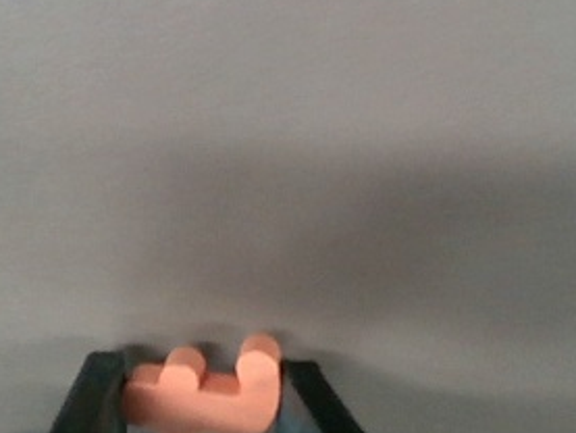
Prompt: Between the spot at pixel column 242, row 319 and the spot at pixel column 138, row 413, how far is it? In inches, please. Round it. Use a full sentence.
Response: The actual distance between the spot at pixel column 138, row 413 and the spot at pixel column 242, row 319 is close to 1 inch.

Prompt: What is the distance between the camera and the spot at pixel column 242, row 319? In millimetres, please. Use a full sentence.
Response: The camera is separated from the spot at pixel column 242, row 319 by 167 millimetres.

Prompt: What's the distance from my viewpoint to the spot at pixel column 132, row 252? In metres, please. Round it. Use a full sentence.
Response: The distance between the lens and the spot at pixel column 132, row 252 is 0.16 metres.

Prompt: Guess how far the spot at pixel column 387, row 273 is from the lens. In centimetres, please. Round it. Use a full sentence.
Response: The spot at pixel column 387, row 273 is at a depth of 16 centimetres.

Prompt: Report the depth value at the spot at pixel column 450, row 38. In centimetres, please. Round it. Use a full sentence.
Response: The estimated depth of the spot at pixel column 450, row 38 from the camera is 15 centimetres.

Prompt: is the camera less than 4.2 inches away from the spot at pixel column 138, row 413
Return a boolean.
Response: false

